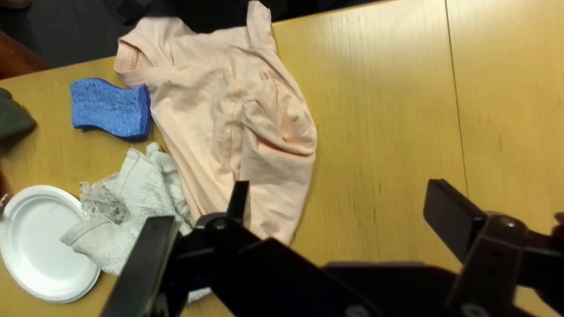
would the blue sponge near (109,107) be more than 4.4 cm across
yes

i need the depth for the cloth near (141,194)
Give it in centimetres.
39 cm

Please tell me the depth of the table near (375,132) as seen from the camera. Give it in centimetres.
39 cm

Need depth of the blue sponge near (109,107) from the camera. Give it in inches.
17 in

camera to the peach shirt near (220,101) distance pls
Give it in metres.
0.41 m

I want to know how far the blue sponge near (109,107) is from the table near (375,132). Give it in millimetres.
342 mm

